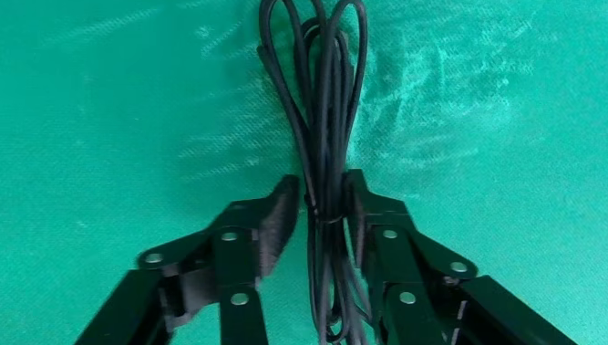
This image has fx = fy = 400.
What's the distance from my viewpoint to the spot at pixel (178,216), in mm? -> approximately 177mm
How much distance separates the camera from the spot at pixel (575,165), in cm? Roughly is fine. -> approximately 20cm
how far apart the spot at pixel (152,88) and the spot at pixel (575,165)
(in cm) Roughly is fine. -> approximately 21cm
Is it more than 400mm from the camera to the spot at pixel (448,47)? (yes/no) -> no
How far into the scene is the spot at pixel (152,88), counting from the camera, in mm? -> approximately 164mm
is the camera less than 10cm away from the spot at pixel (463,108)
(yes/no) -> no
